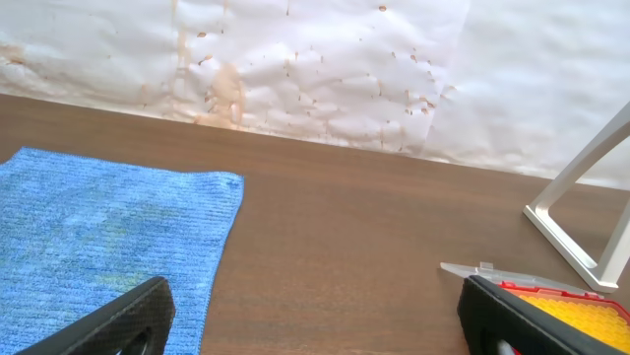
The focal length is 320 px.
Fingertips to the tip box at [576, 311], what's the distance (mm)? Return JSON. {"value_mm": 305}
